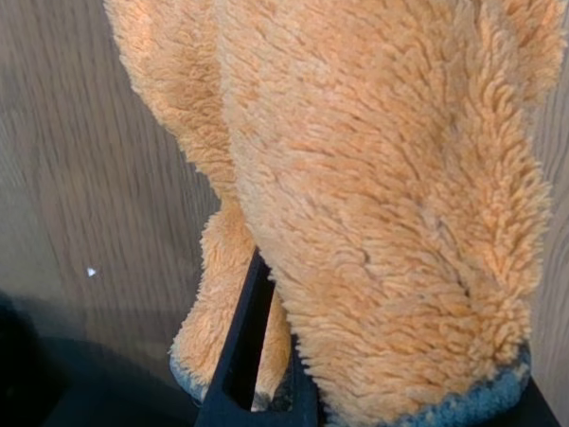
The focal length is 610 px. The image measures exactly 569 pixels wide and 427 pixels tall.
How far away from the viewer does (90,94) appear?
437mm

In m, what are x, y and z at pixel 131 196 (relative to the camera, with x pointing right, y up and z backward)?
(-0.119, 0.014, -0.477)

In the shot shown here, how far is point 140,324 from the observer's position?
0.546m

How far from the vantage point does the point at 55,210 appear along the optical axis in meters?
0.493

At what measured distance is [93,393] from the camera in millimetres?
533

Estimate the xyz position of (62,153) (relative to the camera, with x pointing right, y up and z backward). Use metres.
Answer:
(-0.166, 0.045, -0.464)

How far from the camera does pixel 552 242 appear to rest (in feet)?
1.500

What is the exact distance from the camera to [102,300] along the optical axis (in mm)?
537

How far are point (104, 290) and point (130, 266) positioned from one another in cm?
3.8

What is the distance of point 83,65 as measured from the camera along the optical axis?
42.6cm

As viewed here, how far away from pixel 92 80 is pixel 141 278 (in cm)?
17.2

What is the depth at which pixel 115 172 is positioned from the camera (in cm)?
46.8

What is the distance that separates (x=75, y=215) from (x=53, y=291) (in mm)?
87

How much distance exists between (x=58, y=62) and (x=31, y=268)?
19.0 cm

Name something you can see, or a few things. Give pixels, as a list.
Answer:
- cloth (358, 136)
